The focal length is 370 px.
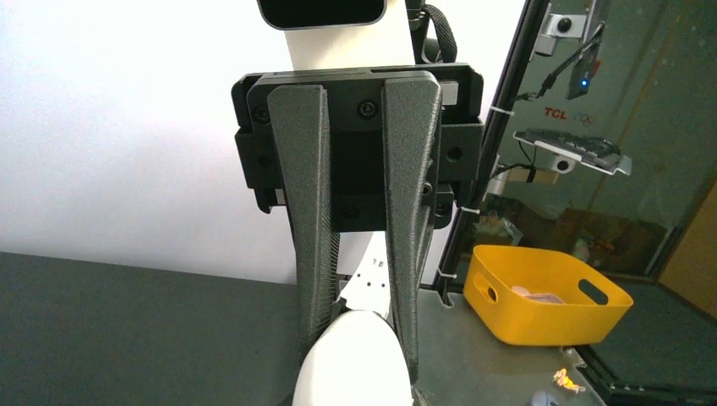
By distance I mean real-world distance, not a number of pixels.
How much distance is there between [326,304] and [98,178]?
29.02 inches

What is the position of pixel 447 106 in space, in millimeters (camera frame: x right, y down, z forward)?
(35, -41, 151)

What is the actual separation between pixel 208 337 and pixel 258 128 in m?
0.532

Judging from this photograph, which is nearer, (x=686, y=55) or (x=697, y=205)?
(x=686, y=55)

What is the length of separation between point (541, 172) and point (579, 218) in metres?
2.585

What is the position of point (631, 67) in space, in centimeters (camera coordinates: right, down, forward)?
(185.7, -95.5, 250.4)

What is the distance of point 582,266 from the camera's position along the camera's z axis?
0.873m

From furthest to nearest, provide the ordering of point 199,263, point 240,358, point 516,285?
point 516,285 → point 199,263 → point 240,358

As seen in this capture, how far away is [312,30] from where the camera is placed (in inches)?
5.33

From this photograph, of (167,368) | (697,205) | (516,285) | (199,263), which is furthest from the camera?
(697,205)

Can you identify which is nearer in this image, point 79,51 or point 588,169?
point 79,51

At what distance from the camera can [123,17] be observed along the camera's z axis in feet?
1.916

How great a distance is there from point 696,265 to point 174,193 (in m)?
3.878

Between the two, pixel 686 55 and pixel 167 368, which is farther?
pixel 686 55

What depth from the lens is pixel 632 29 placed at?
2.404 metres

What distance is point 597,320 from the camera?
2.348ft

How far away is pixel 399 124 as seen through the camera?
121 millimetres

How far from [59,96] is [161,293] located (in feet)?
1.236

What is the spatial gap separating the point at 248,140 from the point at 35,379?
53.1 cm

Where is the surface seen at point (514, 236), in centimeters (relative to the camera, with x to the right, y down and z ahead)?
(125.4, 24.9, 300.8)

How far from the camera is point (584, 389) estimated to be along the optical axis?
0.637m

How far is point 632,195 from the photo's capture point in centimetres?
294.1

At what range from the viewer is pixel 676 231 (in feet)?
10.242
